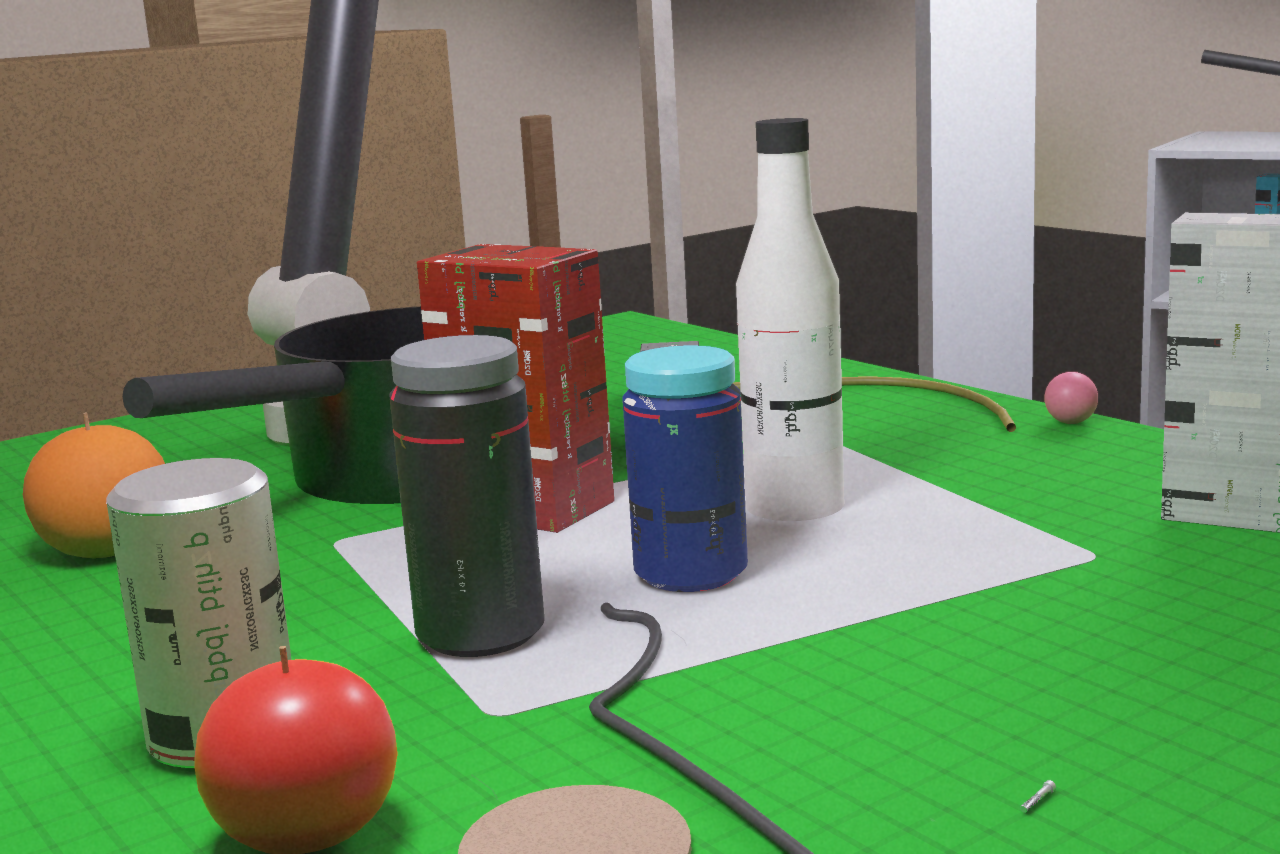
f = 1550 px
<question>depth of the ball @ x=1071, y=398
Give it in centimeters. Roughly is fine. Reply in plain English.</question>
<answer>The depth is 106 centimetres.</answer>
<question>Could you figure out which of the jar @ x=685, y=468 and the can @ x=195, y=590 is farther away? Reply in plain English.</question>
<answer>I'd go with the jar.</answer>
<question>Camera-to-point x=615, y=443 range? Give it in centimeters. Roughly is fine. Reply in plain English.</question>
<answer>Somewhere near 110 centimetres.</answer>
<question>Camera distance of the bottle @ x=789, y=341? Give it in centimeters. Roughly is fine. Reply in plain English.</question>
<answer>I'd say 89 centimetres.</answer>
